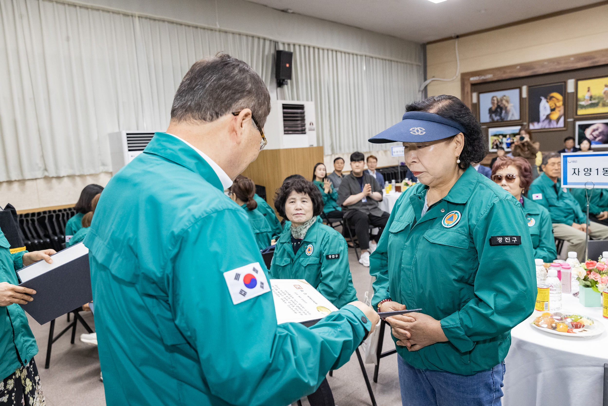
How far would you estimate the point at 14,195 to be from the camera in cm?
464

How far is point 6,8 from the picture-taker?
4.42 metres

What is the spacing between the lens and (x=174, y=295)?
0.69 m

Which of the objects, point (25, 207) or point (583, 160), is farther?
point (25, 207)

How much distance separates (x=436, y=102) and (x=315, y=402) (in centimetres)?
156

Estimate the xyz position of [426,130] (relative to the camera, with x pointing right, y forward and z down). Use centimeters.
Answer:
(40, 129, -24)

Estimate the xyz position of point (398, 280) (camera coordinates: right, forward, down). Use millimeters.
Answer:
(341, 1425, 279)

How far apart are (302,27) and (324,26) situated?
1.92 ft

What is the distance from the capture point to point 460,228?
1.26 m

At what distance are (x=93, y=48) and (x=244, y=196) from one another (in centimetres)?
313

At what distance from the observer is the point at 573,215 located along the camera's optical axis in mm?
4348

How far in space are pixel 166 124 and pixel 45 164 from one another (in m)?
1.66

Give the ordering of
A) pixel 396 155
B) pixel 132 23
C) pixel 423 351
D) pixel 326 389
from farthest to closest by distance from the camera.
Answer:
pixel 396 155, pixel 132 23, pixel 326 389, pixel 423 351

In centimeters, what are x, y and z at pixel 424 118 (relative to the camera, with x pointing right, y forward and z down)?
(41, 133, -28)

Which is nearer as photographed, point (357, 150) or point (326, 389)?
point (326, 389)

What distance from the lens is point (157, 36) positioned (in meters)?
5.67

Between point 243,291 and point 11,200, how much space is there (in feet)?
16.8

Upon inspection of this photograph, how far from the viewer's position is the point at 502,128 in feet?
30.6

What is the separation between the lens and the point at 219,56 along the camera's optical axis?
911mm

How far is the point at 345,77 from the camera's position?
328 inches

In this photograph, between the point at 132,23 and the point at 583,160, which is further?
the point at 132,23

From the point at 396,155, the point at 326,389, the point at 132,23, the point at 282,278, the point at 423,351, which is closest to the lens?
the point at 423,351

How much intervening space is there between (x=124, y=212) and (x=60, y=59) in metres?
5.14
